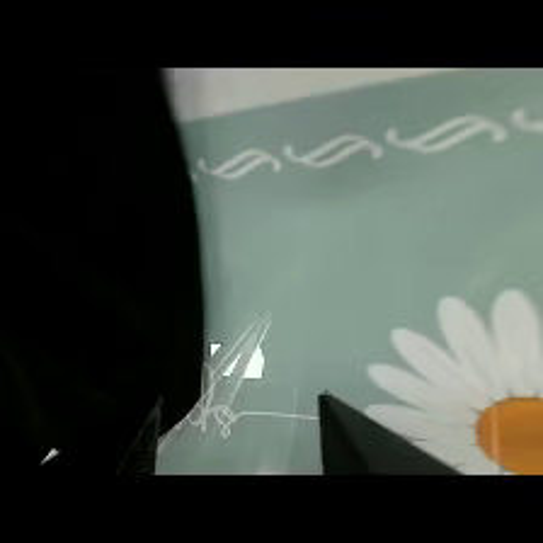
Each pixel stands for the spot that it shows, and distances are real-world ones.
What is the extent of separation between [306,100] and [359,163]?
0.091 feet

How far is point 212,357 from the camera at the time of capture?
0.265 m

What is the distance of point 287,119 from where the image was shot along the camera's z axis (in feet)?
0.627

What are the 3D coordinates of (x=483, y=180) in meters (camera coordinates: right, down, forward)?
(0.078, -0.038, 0.175)

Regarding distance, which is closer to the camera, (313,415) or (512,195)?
(512,195)

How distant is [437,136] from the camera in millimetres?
174

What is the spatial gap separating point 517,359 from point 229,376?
125 mm

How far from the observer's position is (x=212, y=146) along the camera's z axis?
0.209 m

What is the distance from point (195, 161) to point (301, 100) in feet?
0.163

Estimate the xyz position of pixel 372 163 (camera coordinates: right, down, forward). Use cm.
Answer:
(4.6, -4.6, 18.7)

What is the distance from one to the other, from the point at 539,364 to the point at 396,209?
2.92 inches

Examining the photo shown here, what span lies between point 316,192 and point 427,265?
0.047m

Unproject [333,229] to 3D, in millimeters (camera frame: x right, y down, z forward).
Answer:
(36, -27, 204)

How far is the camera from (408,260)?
0.198m

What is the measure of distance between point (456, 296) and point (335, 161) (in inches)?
2.53

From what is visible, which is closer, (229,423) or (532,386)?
(532,386)

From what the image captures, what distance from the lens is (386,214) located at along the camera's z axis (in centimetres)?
19.3

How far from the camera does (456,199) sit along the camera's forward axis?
18.1cm

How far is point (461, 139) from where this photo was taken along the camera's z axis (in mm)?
172

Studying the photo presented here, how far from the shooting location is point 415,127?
0.576 ft
